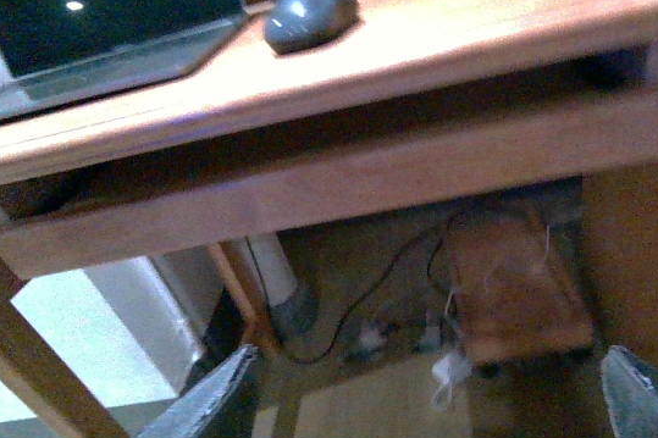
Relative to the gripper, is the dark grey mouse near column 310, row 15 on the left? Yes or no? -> Yes
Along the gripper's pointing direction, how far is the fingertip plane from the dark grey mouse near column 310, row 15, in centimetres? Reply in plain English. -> Counting only the direction the gripper points, the dark grey mouse near column 310, row 15 is ahead of the jaw tips by 30.4 centimetres.
